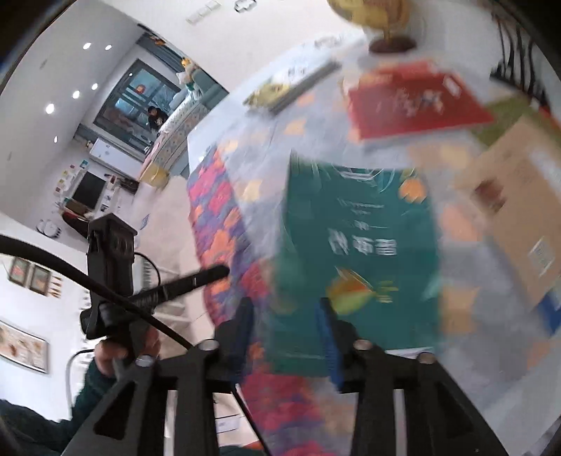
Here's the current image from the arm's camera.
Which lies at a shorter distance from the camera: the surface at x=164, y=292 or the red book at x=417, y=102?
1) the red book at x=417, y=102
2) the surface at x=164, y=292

2

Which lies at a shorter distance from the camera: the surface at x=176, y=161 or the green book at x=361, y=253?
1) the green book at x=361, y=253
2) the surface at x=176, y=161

1

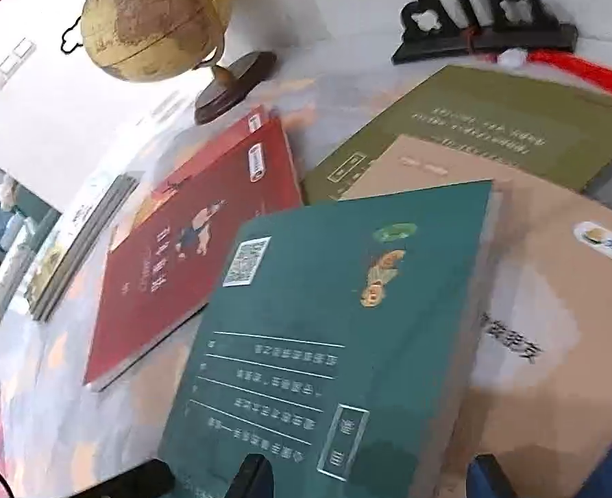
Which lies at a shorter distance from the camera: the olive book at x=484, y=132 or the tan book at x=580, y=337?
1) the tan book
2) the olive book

1

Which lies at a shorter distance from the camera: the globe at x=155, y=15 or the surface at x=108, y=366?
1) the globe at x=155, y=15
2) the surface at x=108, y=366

2

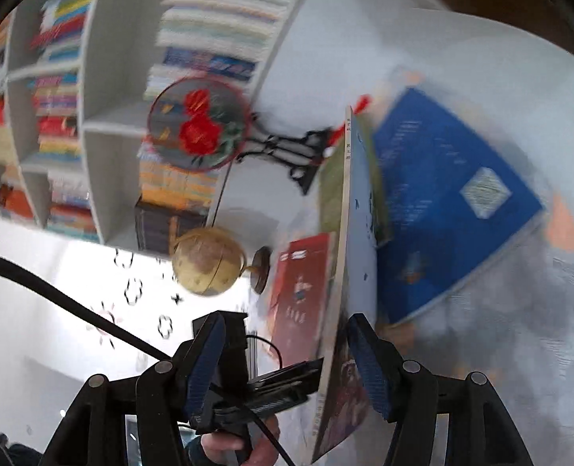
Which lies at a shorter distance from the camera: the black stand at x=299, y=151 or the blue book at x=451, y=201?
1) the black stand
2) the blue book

2

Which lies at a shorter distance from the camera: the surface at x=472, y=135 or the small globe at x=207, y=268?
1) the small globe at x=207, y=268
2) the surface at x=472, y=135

2

